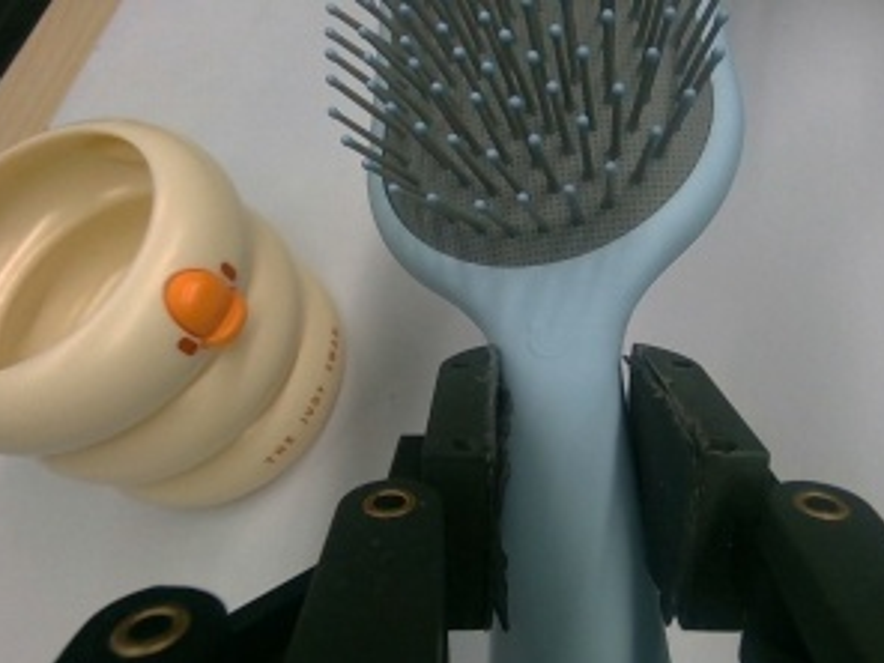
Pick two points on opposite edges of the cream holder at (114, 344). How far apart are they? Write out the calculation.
True span ≈ 9.9 cm
Edge pixels: (71, 473), (174, 136)
Span in pixels = √((174 − 71)² + (473 − 136)²) = 352 px
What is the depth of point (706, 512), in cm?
7.1
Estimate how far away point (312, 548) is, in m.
0.221
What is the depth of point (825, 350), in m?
0.214
